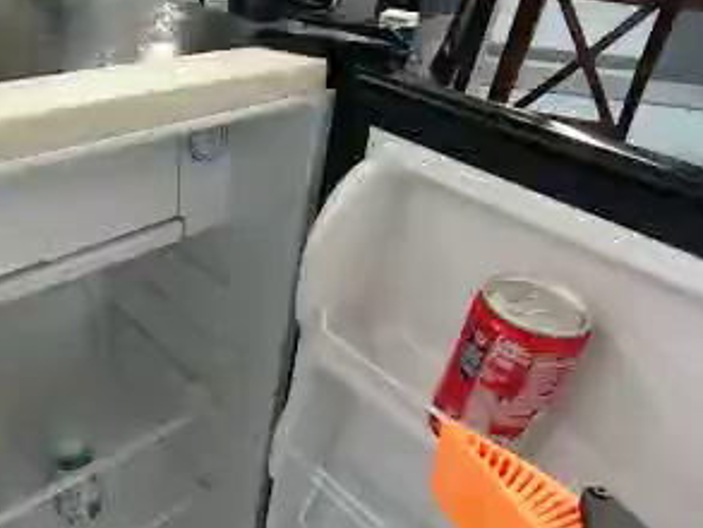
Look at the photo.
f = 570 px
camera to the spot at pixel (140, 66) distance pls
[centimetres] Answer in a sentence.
The spot at pixel (140, 66) is at a depth of 33.5 centimetres.
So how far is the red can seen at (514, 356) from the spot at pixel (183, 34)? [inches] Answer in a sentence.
In the real scene, the red can seen at (514, 356) and the spot at pixel (183, 34) are separated by 12.2 inches, point to point.
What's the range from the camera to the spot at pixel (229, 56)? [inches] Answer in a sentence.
The distance between the lens and the spot at pixel (229, 56) is 14.9 inches.
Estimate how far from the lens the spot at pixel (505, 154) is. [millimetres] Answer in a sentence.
The spot at pixel (505, 154) has a depth from the camera of 351 millimetres.
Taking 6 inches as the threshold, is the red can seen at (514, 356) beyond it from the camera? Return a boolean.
True
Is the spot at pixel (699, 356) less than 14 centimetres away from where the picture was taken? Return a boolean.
False
